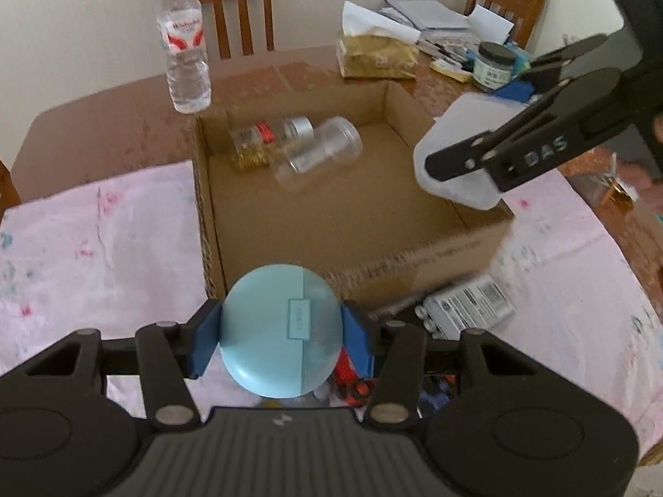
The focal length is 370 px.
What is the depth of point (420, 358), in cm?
8.1
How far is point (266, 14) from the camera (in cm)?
110.3
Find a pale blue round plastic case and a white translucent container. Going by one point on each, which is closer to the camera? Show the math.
Pale blue round plastic case: pixel (281, 326), depth ≈ 13.5 cm
White translucent container: pixel (336, 142), depth ≈ 37.4 cm
Comparison: 13.5 < 37.4
Answer: pale blue round plastic case
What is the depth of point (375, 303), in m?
0.287
